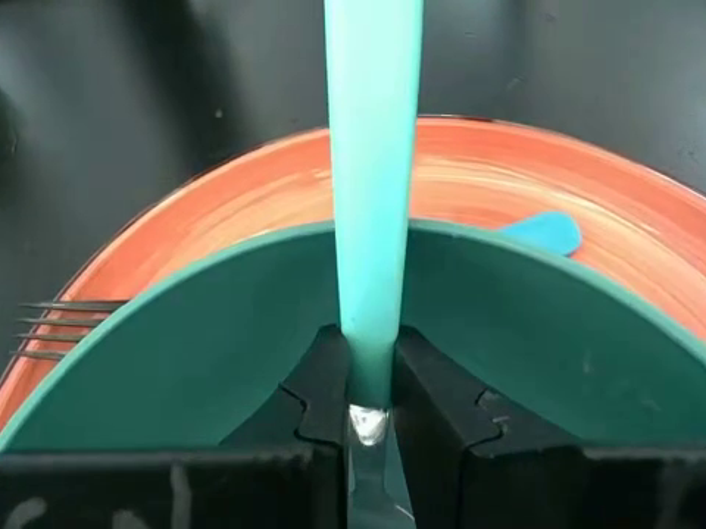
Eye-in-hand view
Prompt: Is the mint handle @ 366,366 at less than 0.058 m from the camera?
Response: No.

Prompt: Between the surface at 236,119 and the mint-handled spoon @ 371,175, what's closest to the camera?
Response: The closer one is the mint-handled spoon @ 371,175.

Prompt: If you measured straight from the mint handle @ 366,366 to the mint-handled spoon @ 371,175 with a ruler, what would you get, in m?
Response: roughly 0.042 m

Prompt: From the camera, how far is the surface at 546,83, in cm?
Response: I'd estimate 24.0 cm.

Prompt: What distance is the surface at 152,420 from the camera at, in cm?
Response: It's about 11.1 cm away.

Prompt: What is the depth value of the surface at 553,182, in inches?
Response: 7.1 in, roughly.

